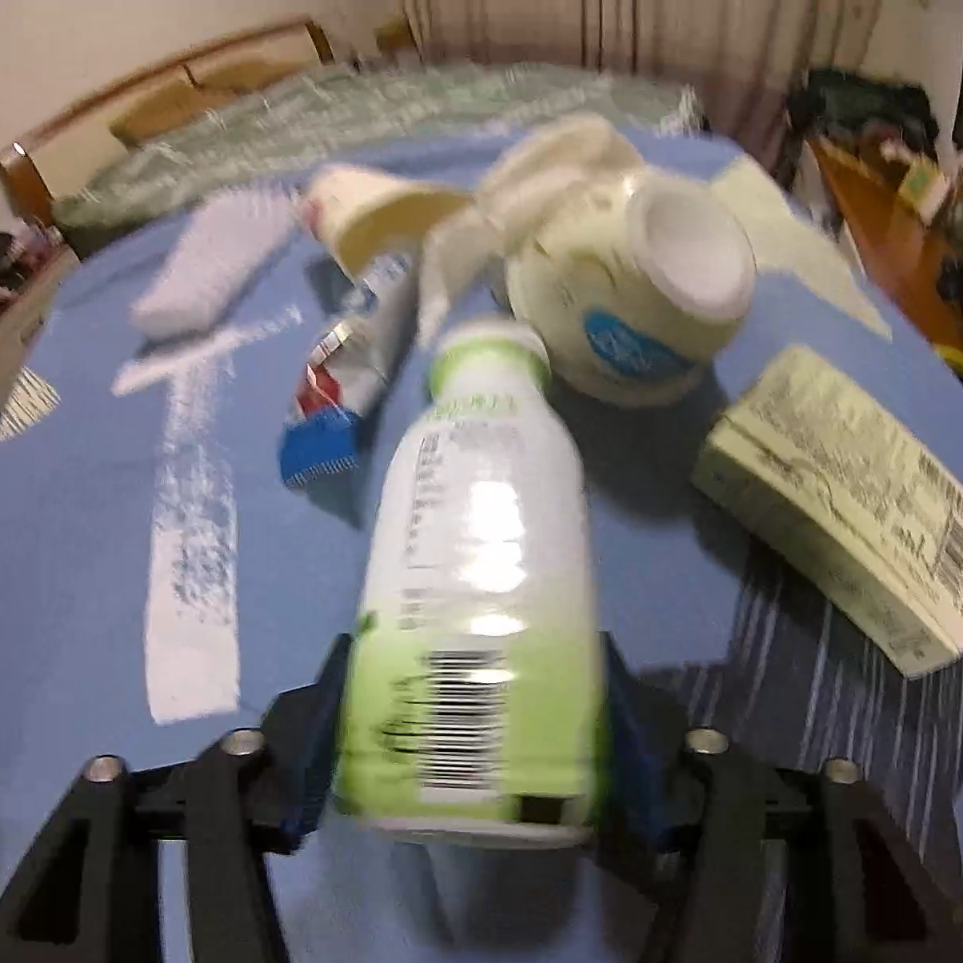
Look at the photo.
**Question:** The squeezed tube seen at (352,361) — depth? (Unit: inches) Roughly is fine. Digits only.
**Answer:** 7

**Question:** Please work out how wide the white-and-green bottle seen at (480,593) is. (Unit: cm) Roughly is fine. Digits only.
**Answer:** 5

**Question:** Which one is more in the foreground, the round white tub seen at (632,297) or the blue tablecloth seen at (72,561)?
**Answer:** round white tub

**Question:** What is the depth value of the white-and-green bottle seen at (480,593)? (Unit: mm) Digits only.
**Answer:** 90

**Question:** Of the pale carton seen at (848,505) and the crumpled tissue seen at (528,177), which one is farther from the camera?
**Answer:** crumpled tissue

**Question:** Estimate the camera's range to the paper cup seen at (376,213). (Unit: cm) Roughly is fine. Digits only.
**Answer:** 19

